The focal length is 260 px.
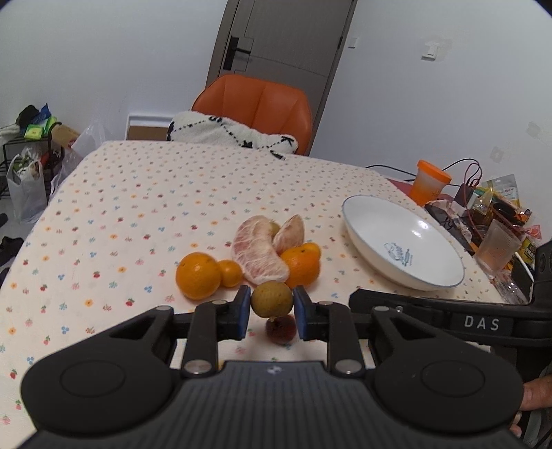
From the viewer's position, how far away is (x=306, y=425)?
0.132ft

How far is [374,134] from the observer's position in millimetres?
1299

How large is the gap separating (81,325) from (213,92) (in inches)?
37.12

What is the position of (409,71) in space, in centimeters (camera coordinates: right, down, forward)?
(69.8, -82.1, 100.1)

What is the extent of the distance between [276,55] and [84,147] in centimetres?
133.3

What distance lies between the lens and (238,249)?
24.3 centimetres

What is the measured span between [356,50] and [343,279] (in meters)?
1.721

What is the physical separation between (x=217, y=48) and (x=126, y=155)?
1343 millimetres

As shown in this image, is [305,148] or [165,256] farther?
[305,148]

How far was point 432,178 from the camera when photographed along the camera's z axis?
53.2cm

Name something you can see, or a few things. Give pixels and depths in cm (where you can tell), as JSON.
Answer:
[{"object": "white fluffy blanket", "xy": [235, 133], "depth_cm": 84.6}, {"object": "small orange", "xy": [230, 273], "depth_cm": 21.4}, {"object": "clear glass", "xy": [497, 247]}, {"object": "orange-lidded plastic cup", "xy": [430, 183], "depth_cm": 54.2}, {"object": "grey door", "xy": [286, 38], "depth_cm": 135.2}, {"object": "round yellowish-brown fruit", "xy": [272, 299], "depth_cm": 13.9}]

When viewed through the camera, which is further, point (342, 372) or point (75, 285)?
point (75, 285)

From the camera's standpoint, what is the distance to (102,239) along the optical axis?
21.9 cm

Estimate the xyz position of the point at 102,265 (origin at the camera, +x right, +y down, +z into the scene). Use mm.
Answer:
(-157, 31, 195)

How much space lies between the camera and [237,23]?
1.202 meters

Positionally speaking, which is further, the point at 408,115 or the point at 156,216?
the point at 408,115

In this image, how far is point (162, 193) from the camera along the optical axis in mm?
317

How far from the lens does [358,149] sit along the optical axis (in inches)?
56.28
